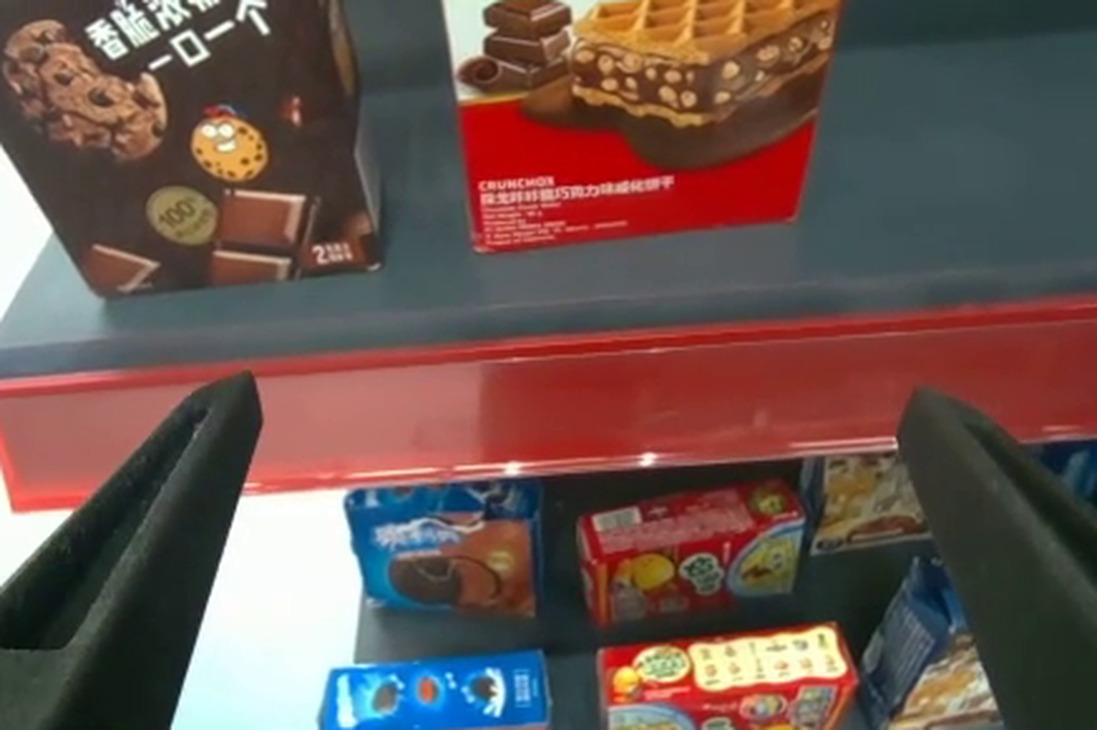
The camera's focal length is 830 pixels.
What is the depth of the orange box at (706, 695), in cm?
46.8
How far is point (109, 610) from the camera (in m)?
0.083
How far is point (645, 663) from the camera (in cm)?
47.9
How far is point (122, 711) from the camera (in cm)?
8.5
